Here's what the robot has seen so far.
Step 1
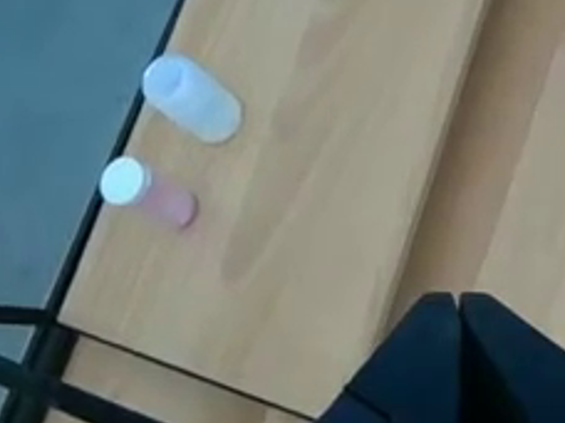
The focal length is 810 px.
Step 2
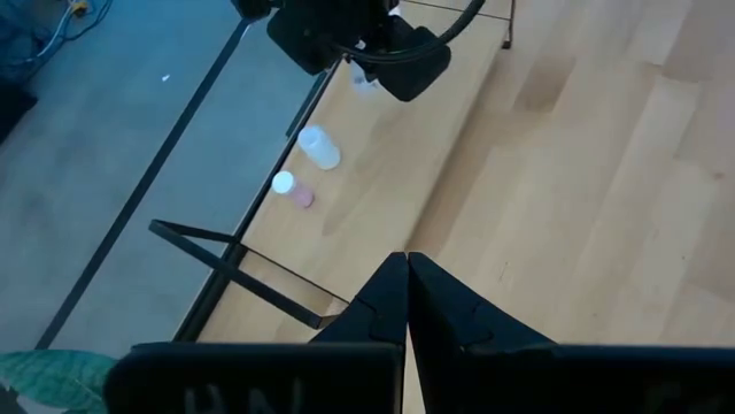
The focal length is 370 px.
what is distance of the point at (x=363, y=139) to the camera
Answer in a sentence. The point at (x=363, y=139) has a depth from the camera of 0.481 m.
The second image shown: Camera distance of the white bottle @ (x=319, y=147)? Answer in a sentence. The depth of the white bottle @ (x=319, y=147) is 0.435 m.
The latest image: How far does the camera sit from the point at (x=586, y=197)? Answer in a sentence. Seen from the camera, the point at (x=586, y=197) lies at a depth of 0.432 m.
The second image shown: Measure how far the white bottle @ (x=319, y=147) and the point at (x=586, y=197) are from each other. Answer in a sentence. The 3D distance between the white bottle @ (x=319, y=147) and the point at (x=586, y=197) comes to 0.317 m.
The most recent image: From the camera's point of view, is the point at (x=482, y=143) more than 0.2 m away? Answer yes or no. yes
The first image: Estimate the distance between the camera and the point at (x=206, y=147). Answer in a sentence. In camera coordinates, the point at (x=206, y=147) has a depth of 0.503 m.
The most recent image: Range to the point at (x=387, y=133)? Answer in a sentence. From where the picture was taken, the point at (x=387, y=133) is about 0.474 m away.
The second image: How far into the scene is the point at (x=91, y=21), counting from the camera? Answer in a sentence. The distance from the camera to the point at (x=91, y=21) is 2.353 m.
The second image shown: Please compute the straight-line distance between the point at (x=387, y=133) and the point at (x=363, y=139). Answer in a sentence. distance from the point at (x=387, y=133) to the point at (x=363, y=139) is roughly 0.032 m
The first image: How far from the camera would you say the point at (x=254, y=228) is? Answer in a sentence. As far as I can tell, the point at (x=254, y=228) is 0.475 m from the camera.
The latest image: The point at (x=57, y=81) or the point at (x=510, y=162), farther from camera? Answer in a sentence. Of the point at (x=57, y=81) and the point at (x=510, y=162), the more distant from the viewpoint is the point at (x=57, y=81).
